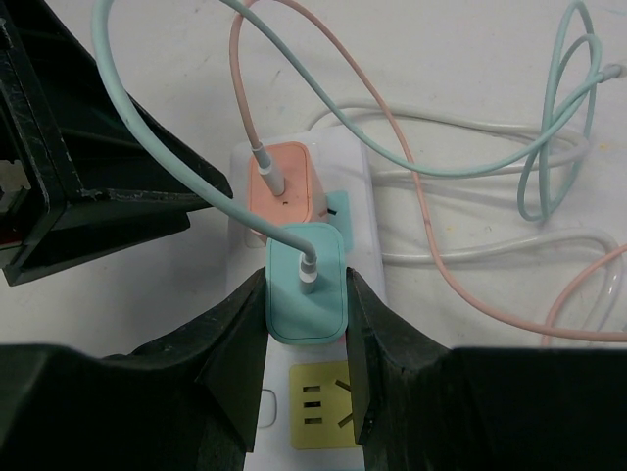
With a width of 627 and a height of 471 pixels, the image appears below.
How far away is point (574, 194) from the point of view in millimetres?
221

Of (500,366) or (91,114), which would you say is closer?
(500,366)

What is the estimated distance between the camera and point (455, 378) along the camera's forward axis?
39 millimetres

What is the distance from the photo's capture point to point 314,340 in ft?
0.423

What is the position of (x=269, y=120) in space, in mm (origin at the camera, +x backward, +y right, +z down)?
(-272, -36, -80)

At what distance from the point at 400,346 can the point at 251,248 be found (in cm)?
12.9

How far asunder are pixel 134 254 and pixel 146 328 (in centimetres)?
4.9

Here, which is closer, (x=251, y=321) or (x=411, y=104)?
(x=251, y=321)

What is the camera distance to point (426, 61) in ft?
0.904

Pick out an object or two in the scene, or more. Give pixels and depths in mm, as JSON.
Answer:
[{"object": "orange plug", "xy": [289, 181], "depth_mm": 160}, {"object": "white power strip", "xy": [362, 246], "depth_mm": 188}, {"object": "teal plug", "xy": [328, 305], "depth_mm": 132}, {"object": "yellow-labelled three-hole socket", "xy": [315, 406], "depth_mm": 162}]

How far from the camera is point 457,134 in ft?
0.812

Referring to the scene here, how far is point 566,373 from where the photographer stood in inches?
1.29

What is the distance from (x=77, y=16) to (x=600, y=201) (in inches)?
17.58

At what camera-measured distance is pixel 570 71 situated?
256 millimetres

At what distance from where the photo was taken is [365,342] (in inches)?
3.34

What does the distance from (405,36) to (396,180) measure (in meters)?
0.126

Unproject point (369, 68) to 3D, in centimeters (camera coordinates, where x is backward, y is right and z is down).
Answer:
(-28.0, 3.5, -12.0)

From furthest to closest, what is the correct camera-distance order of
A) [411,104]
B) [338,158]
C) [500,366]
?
[411,104]
[338,158]
[500,366]
